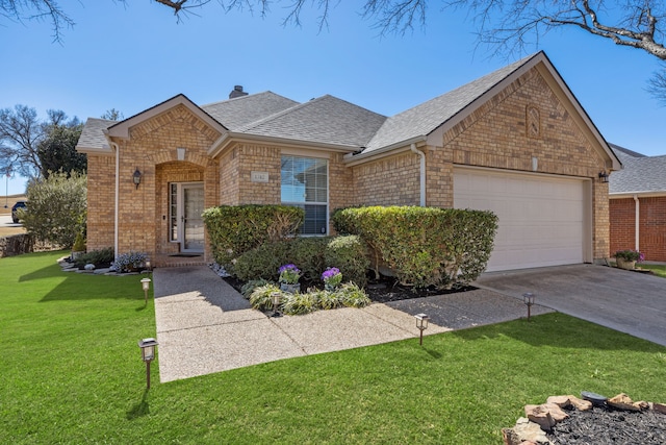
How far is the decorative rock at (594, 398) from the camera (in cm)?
255.3
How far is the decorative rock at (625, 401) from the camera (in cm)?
249.2
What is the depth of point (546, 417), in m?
2.387
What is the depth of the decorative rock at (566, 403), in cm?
257.0
